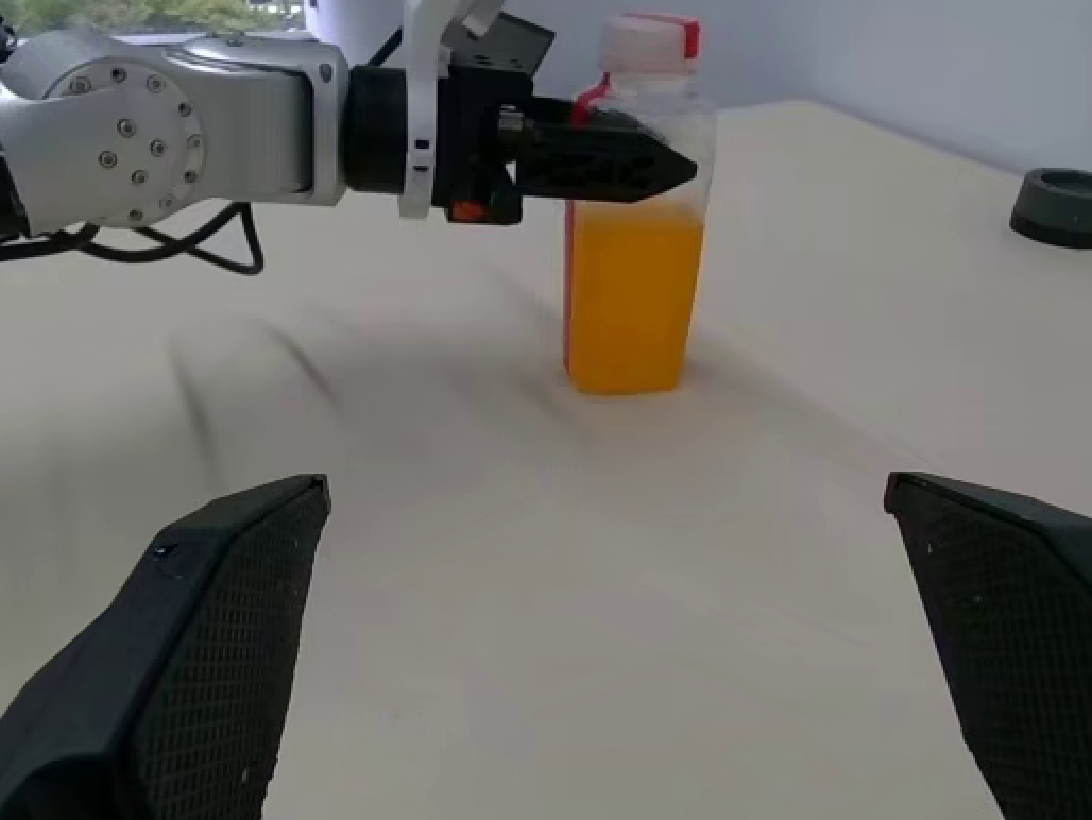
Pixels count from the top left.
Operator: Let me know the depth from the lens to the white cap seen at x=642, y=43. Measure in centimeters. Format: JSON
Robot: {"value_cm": 29.9}
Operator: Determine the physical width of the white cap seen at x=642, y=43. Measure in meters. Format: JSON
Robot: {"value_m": 0.020}
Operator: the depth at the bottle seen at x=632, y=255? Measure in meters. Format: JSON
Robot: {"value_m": 0.345}
